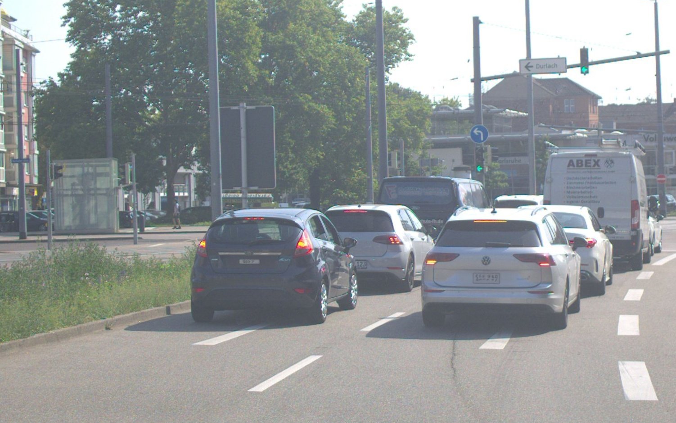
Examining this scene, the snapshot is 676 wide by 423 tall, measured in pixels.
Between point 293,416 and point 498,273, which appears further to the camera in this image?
point 498,273

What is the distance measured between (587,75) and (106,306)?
31990 millimetres

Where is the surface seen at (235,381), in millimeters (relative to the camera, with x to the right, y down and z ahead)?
(-866, 1422, 13032)

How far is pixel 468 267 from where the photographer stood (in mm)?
17758

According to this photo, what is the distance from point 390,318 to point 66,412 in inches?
363

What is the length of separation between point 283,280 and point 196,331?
1.32 m

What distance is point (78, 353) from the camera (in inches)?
610

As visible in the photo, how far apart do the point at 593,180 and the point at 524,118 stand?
17.0 m

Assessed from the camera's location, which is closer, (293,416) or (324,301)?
(293,416)

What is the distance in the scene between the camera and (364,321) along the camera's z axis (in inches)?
775

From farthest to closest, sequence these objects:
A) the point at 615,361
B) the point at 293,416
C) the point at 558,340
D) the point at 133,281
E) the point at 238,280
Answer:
the point at 133,281 > the point at 238,280 > the point at 558,340 > the point at 615,361 > the point at 293,416

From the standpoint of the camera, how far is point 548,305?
1754 centimetres

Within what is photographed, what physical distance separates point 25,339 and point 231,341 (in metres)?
2.31

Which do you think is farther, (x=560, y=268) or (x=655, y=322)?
(x=655, y=322)

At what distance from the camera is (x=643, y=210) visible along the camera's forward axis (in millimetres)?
31817

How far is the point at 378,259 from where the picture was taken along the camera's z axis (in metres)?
24.9

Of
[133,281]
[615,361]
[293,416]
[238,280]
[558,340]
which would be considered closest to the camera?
[293,416]

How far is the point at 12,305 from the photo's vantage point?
16.1 m

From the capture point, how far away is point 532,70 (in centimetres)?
4861

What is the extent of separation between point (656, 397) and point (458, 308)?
5.81m

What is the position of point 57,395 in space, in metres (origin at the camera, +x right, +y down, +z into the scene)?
(-2.18, 1.42, 12.03)

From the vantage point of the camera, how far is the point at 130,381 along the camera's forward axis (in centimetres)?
1295

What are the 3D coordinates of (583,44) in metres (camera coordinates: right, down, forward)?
(7.68, -5.18, 48.09)
